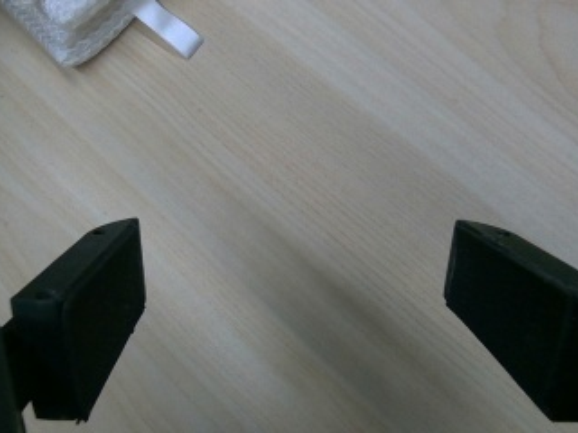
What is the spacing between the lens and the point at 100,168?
0.513 feet

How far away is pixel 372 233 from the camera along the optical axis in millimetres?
146

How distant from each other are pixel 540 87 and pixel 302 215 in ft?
0.318

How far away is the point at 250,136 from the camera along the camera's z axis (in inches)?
6.02

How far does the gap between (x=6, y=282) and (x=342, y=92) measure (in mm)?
157

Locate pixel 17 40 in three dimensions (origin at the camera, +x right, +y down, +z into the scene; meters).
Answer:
(-0.121, -0.079, 0.166)

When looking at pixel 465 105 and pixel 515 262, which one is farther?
pixel 465 105

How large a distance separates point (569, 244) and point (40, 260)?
0.199m

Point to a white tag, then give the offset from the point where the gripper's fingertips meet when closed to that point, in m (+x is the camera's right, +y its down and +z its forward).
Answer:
[170, 29], offset (-0.050, -0.084, 0.047)

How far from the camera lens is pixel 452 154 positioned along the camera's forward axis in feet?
0.482

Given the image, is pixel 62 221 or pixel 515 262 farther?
pixel 62 221

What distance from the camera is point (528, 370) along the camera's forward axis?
7.6cm

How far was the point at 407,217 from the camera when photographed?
14.6 centimetres

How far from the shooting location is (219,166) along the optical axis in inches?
6.01

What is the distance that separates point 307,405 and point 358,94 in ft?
0.382

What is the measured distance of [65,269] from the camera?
69 mm

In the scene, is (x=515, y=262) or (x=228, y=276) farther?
(x=228, y=276)

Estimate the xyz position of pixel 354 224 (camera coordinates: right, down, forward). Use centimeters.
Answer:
(2.4, 0.3, 14.7)
